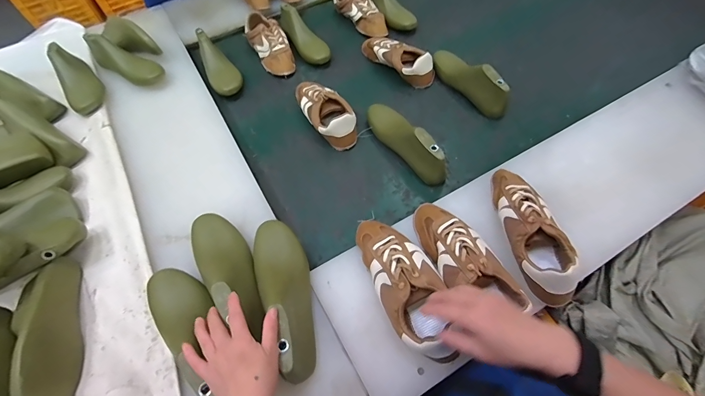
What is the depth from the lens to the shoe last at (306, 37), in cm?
94.4
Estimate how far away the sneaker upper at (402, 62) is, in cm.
87.7
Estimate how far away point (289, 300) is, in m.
0.472
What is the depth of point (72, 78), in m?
0.787
